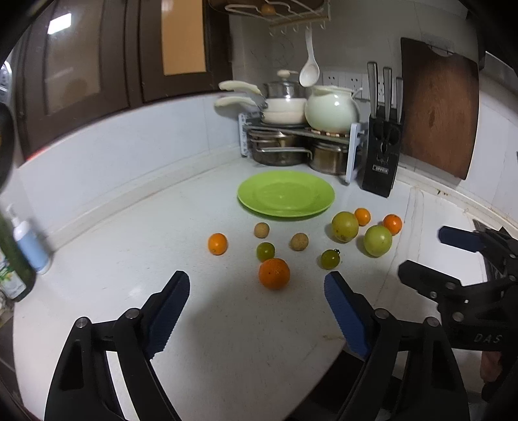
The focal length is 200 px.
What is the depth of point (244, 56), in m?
0.54
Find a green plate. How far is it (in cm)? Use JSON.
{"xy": [274, 193], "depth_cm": 46.3}
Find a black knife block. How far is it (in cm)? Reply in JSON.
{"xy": [385, 135], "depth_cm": 35.7}
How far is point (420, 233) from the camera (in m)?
0.32
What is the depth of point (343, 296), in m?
0.08
